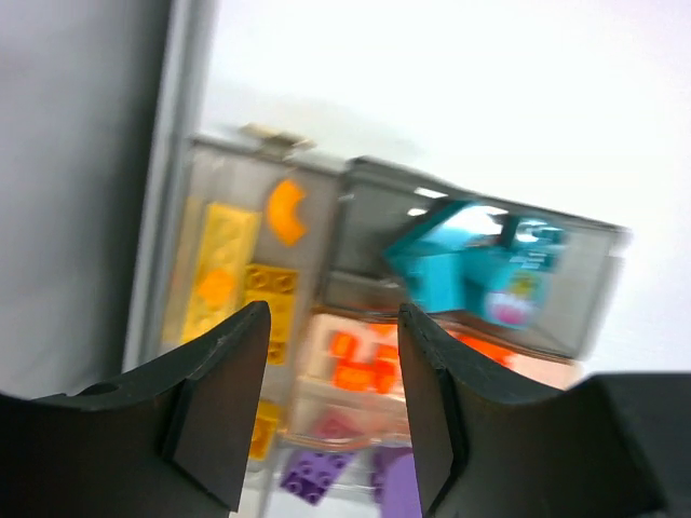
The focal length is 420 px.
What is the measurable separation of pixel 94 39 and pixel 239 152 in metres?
0.137

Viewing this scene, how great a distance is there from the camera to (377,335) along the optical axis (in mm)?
292

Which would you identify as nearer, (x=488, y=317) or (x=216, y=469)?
(x=216, y=469)

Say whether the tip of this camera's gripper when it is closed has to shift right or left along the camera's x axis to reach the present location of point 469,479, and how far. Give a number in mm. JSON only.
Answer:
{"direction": "right", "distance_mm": 25}

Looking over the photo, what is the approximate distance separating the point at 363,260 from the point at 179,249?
120 millimetres

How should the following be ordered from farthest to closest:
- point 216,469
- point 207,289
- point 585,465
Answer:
point 207,289 → point 216,469 → point 585,465

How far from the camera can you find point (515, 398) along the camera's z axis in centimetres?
6.3

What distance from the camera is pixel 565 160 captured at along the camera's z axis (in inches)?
11.19

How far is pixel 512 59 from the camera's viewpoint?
0.884 feet

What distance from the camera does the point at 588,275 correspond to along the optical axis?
0.301 meters

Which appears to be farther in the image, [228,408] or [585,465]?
[228,408]

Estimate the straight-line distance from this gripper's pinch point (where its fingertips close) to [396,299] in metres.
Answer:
0.140

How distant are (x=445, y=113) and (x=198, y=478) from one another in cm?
25.4

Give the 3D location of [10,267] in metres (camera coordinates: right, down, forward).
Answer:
(-0.209, 0.001, 0.258)

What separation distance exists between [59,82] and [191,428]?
0.937ft

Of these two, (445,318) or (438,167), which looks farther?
(438,167)

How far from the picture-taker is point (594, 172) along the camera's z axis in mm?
287

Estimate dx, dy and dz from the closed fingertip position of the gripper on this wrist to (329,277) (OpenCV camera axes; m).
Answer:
(-0.007, -0.008, 0.132)

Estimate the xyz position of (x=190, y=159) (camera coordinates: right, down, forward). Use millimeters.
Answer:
(-100, -67, 265)

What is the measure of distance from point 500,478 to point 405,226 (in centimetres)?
23.3

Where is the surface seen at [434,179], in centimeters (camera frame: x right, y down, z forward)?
(5.7, -5.6, 28.0)

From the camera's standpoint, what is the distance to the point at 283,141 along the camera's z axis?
22.7cm

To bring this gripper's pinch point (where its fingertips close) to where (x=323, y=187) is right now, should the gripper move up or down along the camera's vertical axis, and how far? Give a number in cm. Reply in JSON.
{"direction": "up", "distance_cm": 6.6}

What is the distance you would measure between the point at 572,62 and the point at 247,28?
209mm

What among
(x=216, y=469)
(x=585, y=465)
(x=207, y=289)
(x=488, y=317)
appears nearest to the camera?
(x=585, y=465)

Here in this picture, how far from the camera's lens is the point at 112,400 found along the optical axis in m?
0.065

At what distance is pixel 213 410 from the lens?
3.54 inches
